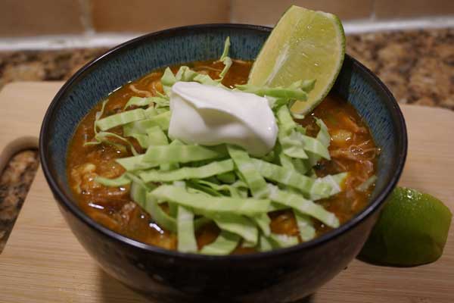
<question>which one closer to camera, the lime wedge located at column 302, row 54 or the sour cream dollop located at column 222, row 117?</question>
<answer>sour cream dollop</answer>
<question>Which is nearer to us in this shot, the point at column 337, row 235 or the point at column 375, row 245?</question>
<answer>point at column 337, row 235</answer>
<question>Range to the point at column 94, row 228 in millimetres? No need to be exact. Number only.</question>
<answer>293</answer>
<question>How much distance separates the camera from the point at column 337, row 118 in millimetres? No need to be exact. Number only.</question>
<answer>373</answer>
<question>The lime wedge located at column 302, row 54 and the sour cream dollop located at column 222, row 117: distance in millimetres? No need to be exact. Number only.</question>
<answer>78</answer>
